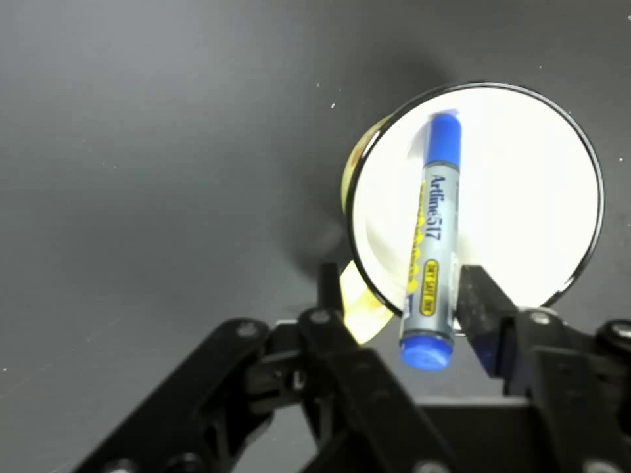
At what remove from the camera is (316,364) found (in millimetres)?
107

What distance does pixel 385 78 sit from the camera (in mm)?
248

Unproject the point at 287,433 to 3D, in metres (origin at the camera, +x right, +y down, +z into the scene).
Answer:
(-0.017, 0.119, 0.290)

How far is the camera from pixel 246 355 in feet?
0.355

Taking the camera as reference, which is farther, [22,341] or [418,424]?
[22,341]

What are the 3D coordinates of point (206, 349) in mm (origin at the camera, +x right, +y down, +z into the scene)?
(-25, 26, 110)

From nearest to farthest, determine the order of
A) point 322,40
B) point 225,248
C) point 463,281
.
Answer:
point 463,281
point 322,40
point 225,248

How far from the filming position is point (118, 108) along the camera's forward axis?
0.247m

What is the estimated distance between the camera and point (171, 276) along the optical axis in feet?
0.876

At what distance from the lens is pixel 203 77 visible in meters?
0.245

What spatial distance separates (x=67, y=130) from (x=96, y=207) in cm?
4.1

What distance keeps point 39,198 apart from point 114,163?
0.044m

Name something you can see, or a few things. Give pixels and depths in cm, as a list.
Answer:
- marker (437, 223): 16.7 cm

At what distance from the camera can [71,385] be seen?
0.279 m

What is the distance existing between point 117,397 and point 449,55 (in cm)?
26.4

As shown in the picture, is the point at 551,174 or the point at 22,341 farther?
the point at 22,341

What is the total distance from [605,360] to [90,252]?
0.797 ft

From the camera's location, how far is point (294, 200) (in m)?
0.260
